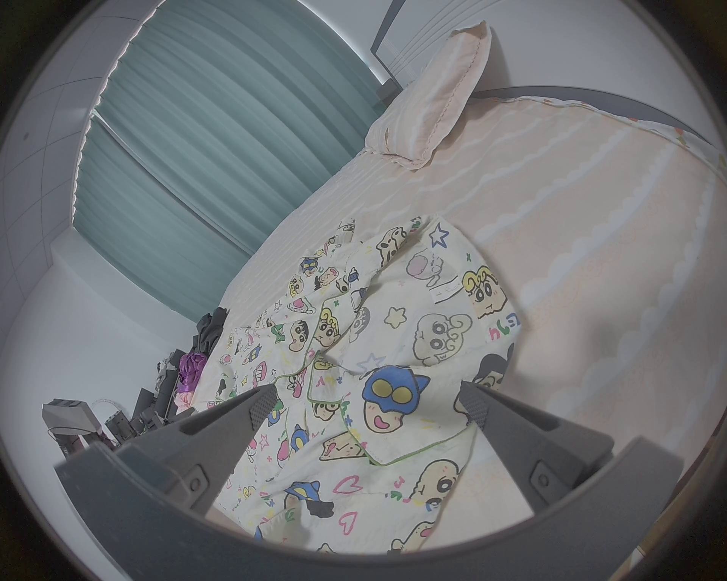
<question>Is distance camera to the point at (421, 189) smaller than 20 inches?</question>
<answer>Yes</answer>
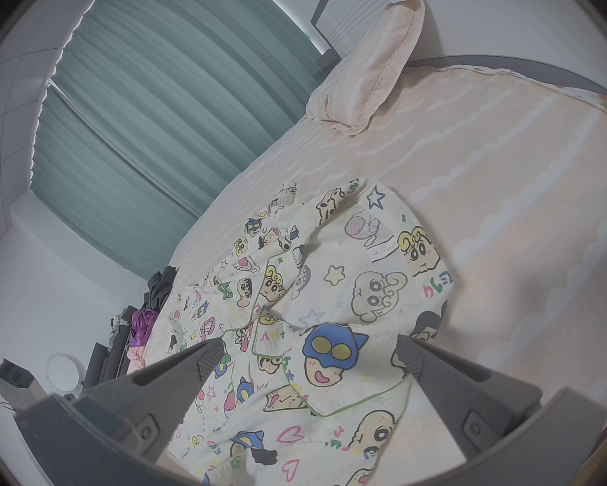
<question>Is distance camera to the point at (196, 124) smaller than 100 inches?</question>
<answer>Yes</answer>
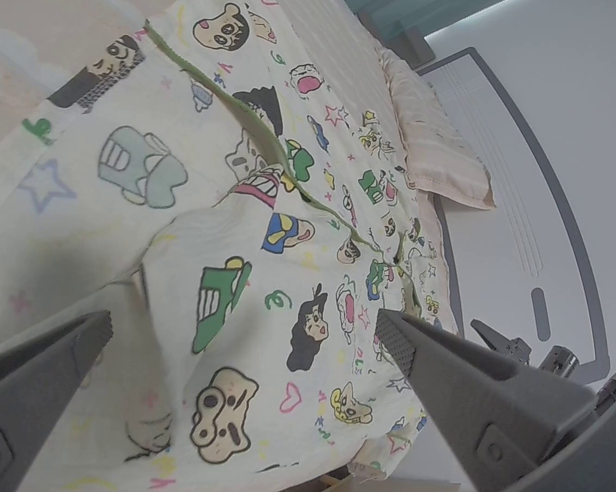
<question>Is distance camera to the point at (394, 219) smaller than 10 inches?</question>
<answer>No</answer>
